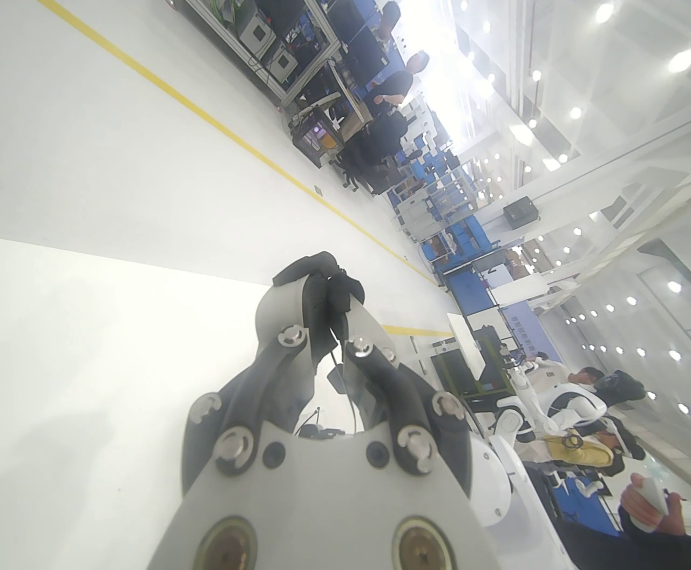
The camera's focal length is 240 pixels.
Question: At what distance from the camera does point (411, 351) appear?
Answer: Roughly 276.5 cm.

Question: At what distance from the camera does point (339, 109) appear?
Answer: Roughly 282.4 cm.

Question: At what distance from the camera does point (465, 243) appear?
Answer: Roughly 600.1 cm.

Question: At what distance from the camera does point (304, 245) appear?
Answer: Roughly 201.5 cm.

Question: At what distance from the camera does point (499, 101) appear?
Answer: Roughly 591.7 cm.

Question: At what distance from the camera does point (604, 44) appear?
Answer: Roughly 426.8 cm.

